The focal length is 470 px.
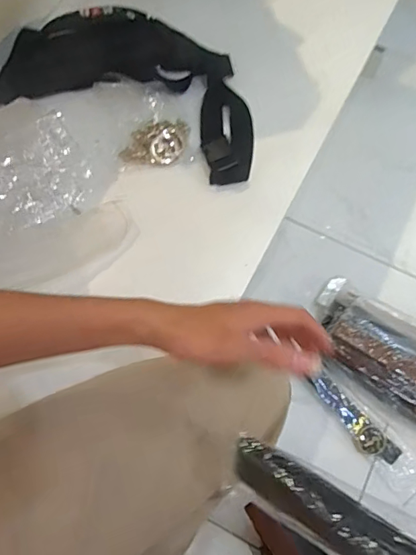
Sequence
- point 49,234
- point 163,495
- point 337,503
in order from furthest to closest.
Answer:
1. point 49,234
2. point 163,495
3. point 337,503

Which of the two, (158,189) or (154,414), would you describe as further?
(158,189)

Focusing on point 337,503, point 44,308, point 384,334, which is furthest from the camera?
point 384,334

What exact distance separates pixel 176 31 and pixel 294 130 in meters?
0.261

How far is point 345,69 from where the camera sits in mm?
795

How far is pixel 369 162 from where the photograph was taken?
1.066 metres

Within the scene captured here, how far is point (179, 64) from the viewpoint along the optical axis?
30.57 inches

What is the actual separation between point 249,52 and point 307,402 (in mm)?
624

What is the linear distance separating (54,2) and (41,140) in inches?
14.22

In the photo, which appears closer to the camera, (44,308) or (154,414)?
(44,308)

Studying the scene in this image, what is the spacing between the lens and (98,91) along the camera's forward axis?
2.443 feet

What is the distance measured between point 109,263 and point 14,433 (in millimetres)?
289

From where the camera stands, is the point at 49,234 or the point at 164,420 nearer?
the point at 164,420

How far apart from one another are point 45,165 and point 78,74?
7.27 inches

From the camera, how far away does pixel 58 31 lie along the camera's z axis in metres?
0.767

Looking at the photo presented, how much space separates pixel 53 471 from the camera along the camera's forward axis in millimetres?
425

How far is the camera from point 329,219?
1021mm

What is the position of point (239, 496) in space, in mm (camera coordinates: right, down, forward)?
(57, 382, 820)

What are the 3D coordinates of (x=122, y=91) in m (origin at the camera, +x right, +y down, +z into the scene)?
(-0.131, -0.290, 0.750)

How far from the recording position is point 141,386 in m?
0.476

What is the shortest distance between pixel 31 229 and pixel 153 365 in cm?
27.3

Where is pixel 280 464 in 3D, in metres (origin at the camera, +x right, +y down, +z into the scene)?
(0.055, 0.137, 0.344)

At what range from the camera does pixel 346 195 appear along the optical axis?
1.033 metres
